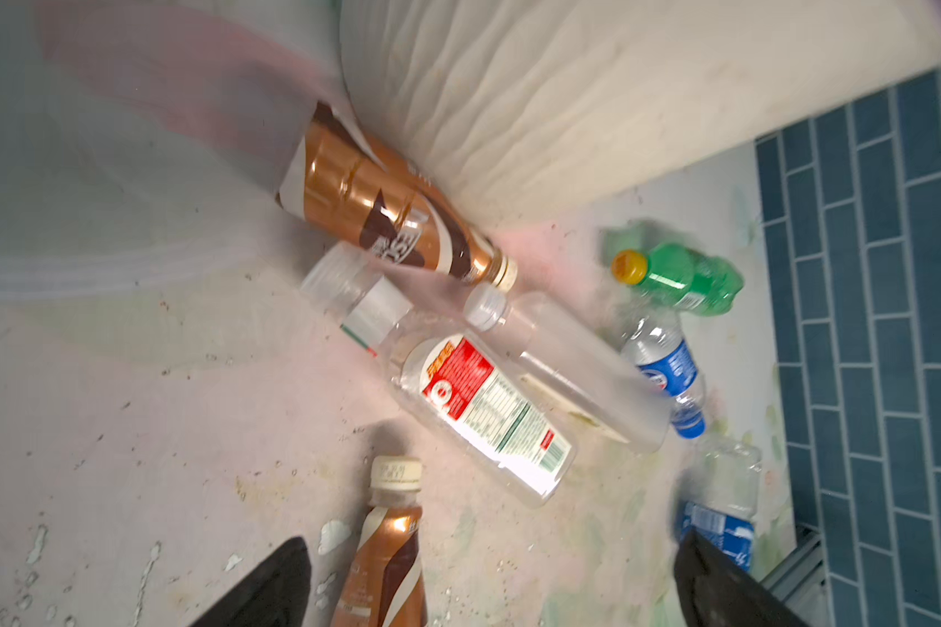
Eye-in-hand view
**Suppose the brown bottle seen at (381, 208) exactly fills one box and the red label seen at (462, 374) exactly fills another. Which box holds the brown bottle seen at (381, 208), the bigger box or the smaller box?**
the bigger box

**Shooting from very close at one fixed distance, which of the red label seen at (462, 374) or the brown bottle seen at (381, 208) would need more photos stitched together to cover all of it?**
the brown bottle

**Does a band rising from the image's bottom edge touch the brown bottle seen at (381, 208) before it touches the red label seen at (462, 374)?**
no

